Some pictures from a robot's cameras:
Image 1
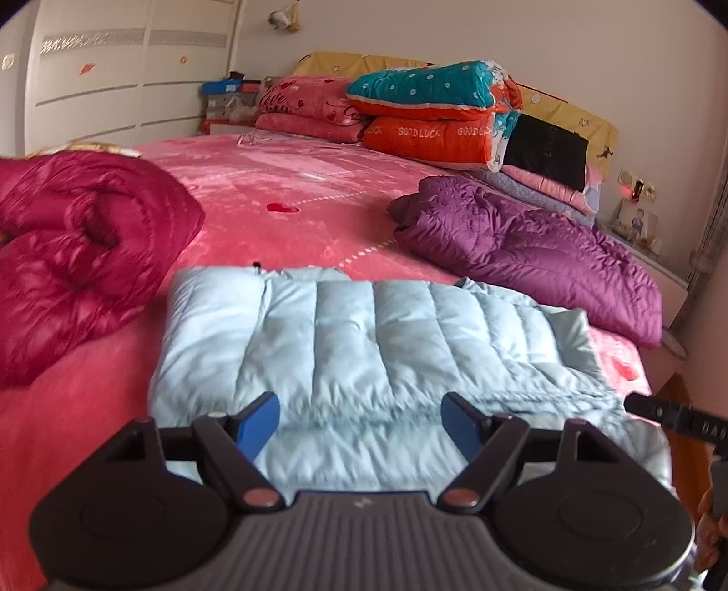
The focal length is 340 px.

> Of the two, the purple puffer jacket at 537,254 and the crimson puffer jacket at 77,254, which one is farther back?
The more distant is the purple puffer jacket.
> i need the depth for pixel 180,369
Its depth is about 7.2 inches.
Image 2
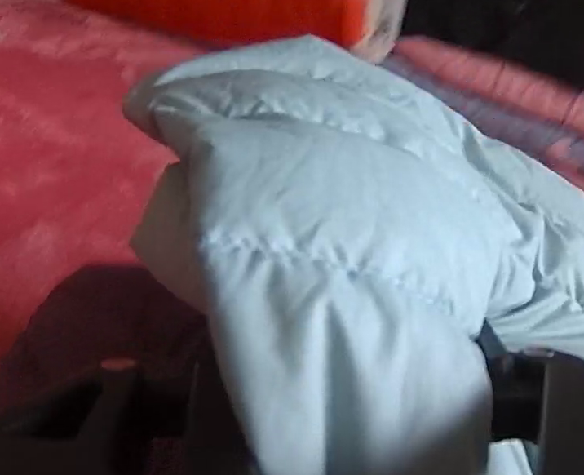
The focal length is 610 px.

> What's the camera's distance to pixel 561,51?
Approximately 34.7 inches.
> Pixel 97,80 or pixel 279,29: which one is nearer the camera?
The nearer one is pixel 97,80.
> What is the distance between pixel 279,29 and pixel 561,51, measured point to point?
It's about 18.1 inches.
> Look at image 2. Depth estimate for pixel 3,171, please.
Estimated at 18.5 inches.
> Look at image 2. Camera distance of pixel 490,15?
Looks like 34.9 inches.
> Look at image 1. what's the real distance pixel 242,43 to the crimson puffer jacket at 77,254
Roughly 112.4 inches.
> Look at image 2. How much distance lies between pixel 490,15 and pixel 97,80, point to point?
Looks like 24.0 inches.
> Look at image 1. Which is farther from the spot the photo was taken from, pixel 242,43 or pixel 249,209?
Pixel 242,43, it's more distant.
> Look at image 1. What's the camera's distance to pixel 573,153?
Close to 44.1 inches.
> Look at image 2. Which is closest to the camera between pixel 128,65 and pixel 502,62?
Pixel 128,65 sits closer.
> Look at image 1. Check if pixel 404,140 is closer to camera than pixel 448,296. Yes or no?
no
